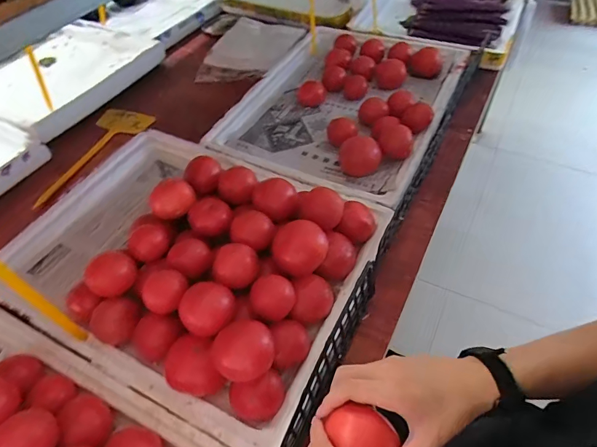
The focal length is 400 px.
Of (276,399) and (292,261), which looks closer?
(276,399)

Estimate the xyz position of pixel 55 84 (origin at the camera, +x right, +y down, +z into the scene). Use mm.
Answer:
(-647, -371, 1060)

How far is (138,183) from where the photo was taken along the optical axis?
2.757 ft

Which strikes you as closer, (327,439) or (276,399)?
(327,439)

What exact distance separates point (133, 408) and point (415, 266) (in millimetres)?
489

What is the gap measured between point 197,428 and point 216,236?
286 millimetres

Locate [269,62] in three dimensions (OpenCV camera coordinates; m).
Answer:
(-0.081, -0.453, 1.117)

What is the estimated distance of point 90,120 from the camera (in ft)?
3.190

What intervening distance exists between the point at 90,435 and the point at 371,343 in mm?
406

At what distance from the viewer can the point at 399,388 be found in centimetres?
38.0

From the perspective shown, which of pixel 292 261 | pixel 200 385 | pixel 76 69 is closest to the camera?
pixel 200 385

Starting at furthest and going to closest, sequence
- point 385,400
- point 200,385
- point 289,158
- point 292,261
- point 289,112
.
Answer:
point 289,112, point 289,158, point 292,261, point 200,385, point 385,400

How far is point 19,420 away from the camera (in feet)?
1.522

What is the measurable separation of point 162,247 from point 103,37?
81.2cm

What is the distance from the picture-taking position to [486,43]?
44.54 inches

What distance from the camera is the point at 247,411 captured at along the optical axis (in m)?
0.521

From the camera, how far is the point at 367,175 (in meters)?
0.845

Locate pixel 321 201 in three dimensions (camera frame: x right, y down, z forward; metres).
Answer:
(0.038, -0.036, 0.665)

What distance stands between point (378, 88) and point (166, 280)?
78.3 centimetres

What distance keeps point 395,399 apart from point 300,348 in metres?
0.215

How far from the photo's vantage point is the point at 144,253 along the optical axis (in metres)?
0.627

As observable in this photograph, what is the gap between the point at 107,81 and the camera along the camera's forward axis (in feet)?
3.252

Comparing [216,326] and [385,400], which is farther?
[216,326]
